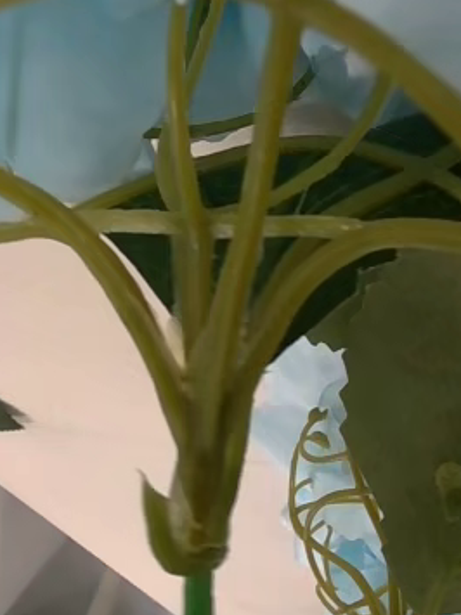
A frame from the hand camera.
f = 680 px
how much further is point column 234, row 593 than point column 113, row 437 from the cam
Measure in cm. A rough figure will do. Tell me briefly.
Looks like 20 cm.
Point column 11, row 470 — depth, in cm? A rough figure will do. Answer in a sentence.
Its depth is about 42 cm.
Which of these two is further from the camera: point column 92, row 312, point column 422, row 425? Answer in a sentence.
I think point column 92, row 312.
Of point column 14, row 485 and point column 364, row 356, which one is farther from the camera? Answer in a sentence.
Point column 14, row 485 is further.
Could you work out the distance between point column 11, row 470 and point column 113, row 437, in cm? A rough figure will do. Tell me briefly.
About 14 cm apart.
